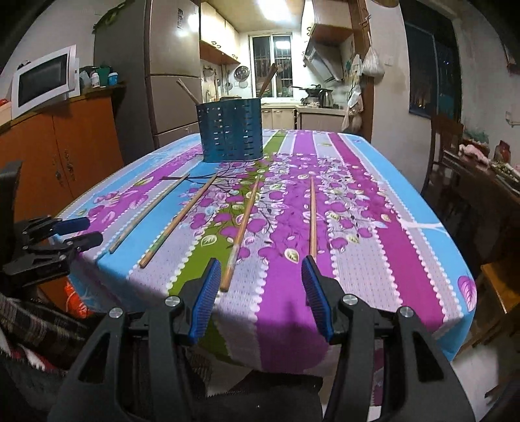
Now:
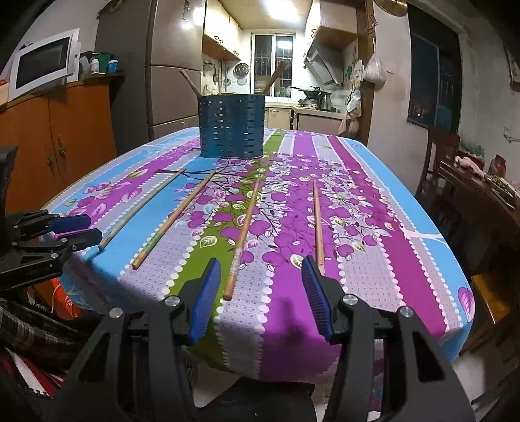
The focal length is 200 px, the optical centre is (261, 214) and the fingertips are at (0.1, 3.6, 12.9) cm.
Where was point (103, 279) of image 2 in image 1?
[112, 278]
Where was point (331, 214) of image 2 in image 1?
[327, 209]
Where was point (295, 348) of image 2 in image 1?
[293, 338]
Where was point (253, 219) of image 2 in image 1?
[250, 218]
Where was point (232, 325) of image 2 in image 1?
[227, 314]
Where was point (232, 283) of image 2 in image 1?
[229, 276]
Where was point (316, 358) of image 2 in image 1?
[315, 348]
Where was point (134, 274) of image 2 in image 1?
[141, 272]
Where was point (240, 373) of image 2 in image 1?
[246, 365]
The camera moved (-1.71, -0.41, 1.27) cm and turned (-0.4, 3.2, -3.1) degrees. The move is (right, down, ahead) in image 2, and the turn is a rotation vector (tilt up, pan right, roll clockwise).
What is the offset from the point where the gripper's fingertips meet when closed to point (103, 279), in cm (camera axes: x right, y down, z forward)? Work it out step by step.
Match in image 1: (112, 278)
Lens distortion: too large to triangulate
Depth ≈ 15.1 cm
Right of the camera ≈ -16.5 cm
Down from the camera ≈ 6.8 cm
Offset = (right, down, depth) − fingertips = (-16.5, 6.8, 15.1) − (0.1, 3.6, 12.9) = (-16.6, 3.2, 2.2) cm
Would closing now pinch that exact spot? no
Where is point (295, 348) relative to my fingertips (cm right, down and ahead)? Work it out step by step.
Match in image 1: (293, 338)
Lens distortion: too large to triangulate
Depth ≈ 11.9 cm
Right of the camera ≈ 2.5 cm
Down from the camera ≈ 9.7 cm
Offset = (right, down, depth) − fingertips = (2.5, 9.7, 11.9) − (0.1, 3.6, 12.9) = (2.4, 6.1, -1.0) cm
Would closing now pinch that exact spot? no
